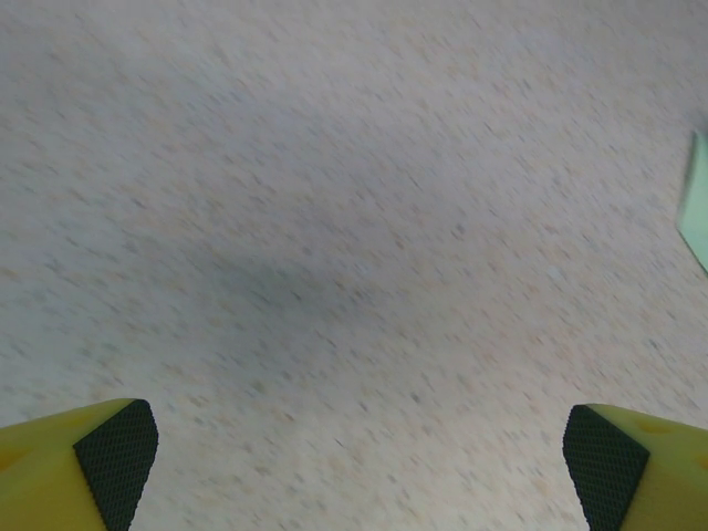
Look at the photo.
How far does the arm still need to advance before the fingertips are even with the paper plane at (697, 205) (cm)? Approximately 23.2 centimeters.
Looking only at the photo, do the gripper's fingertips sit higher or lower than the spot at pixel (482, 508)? Higher.
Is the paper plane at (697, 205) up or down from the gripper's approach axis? Down.
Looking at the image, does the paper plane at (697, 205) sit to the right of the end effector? yes
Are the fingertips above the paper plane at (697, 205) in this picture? No.
